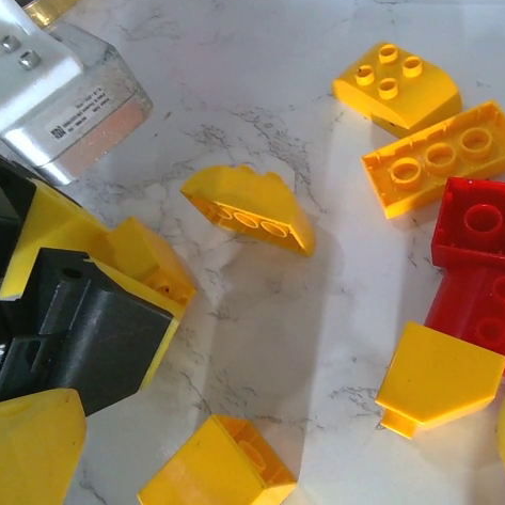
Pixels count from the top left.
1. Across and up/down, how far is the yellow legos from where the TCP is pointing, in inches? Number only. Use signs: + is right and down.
(-0.7, -0.5)
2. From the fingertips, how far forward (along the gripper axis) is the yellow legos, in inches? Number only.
4.1
